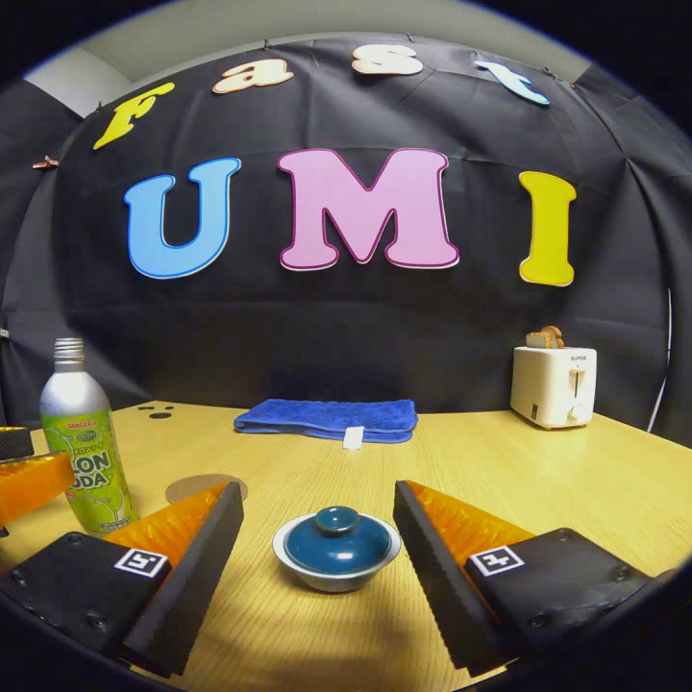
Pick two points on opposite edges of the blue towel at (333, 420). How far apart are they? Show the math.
True span ≈ 37.4 cm
Endpoints: (235, 420), (417, 421)
Span in pixels = √((417 - 235)² + (421 - 420)²) = 182 px
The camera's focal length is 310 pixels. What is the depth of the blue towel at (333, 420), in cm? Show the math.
Depth = focal length × true span / span in pixels = 310 × 37.4 / 182 = 63.7 cm
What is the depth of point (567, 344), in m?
0.597
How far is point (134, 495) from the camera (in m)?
0.285
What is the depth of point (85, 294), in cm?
77.0
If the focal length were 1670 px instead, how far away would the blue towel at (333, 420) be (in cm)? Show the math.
Depth = focal length × true span / span in pixels = 1670 × 37.4 / 182 = 343.2 cm
